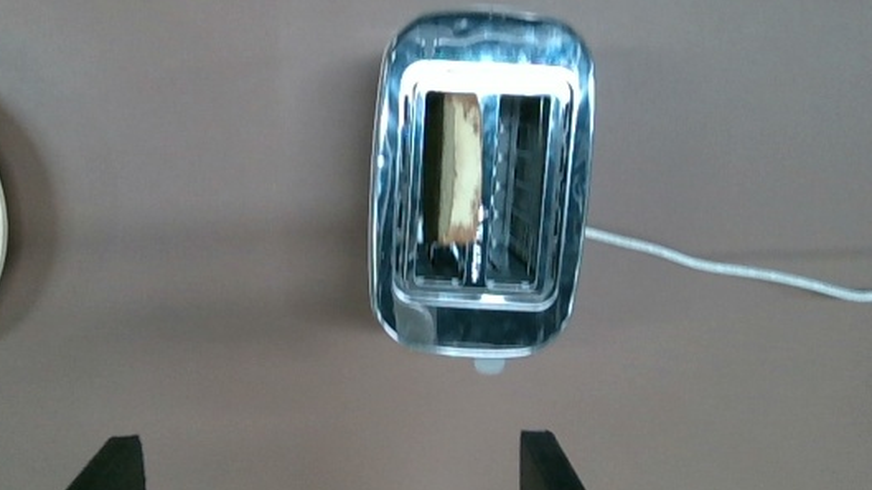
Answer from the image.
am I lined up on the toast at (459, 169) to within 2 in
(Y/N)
N.
